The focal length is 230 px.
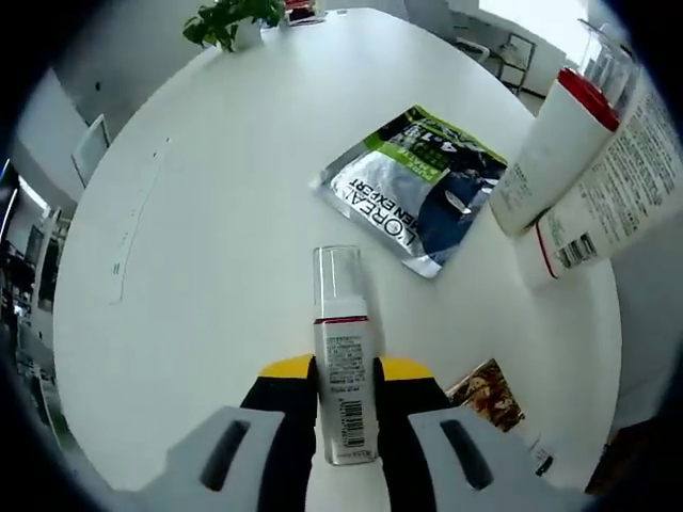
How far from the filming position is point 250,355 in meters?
0.129

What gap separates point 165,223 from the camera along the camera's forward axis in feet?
0.588

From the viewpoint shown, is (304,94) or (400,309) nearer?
(400,309)

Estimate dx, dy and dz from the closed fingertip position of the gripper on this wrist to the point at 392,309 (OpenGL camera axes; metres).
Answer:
(0.030, 0.017, -0.009)

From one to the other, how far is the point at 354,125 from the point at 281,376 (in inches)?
8.57

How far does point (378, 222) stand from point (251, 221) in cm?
9.8

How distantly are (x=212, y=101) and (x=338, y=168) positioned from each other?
32.3cm

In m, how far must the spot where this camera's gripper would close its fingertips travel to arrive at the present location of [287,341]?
0.036

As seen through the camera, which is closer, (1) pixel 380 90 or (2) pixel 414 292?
(2) pixel 414 292

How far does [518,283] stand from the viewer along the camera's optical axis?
0.130 meters

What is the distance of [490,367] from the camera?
112 mm

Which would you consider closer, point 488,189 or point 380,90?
point 488,189

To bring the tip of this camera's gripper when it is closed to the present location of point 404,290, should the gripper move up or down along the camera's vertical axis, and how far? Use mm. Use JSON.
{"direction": "up", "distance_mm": 28}

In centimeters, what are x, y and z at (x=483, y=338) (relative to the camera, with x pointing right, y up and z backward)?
(8.9, -5.4, -12.0)

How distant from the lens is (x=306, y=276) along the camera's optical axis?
0.146 meters

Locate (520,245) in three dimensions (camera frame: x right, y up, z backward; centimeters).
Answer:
(13.7, 0.8, -13.9)

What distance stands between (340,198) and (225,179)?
121 millimetres

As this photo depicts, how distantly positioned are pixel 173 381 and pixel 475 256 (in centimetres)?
25.5

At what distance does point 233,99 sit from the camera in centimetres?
26.3

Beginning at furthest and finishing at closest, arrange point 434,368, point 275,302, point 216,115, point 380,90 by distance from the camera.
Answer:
point 216,115 → point 380,90 → point 275,302 → point 434,368

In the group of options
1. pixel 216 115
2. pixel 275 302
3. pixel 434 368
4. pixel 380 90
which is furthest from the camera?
pixel 216 115

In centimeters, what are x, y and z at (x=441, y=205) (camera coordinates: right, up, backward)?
(6.9, 3.7, -15.2)

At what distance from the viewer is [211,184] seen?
0.189m

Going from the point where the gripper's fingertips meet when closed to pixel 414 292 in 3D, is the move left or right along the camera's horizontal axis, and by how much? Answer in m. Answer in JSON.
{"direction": "right", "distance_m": 0.045}

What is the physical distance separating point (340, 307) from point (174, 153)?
325 mm

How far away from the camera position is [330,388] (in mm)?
92

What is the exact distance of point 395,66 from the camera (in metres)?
0.261
